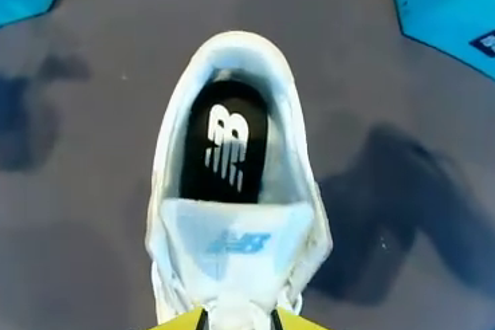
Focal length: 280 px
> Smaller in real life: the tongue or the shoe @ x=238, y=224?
The tongue.
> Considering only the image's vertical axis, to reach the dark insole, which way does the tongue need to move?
Up.
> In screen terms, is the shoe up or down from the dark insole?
Down.
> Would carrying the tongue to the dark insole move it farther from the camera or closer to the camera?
Farther.
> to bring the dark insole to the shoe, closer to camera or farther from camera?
Closer.
